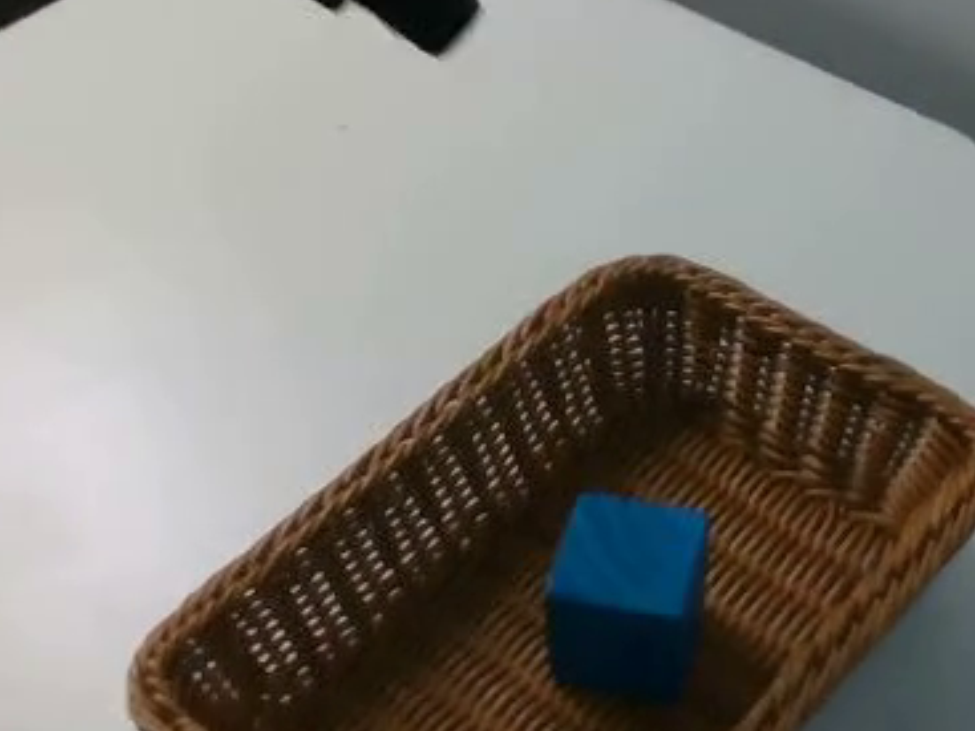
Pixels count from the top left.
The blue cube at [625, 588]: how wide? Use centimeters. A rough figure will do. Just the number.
5
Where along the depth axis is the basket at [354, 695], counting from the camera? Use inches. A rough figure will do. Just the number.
24
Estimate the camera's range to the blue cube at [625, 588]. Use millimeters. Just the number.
564
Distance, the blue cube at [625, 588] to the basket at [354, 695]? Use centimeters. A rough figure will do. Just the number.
11
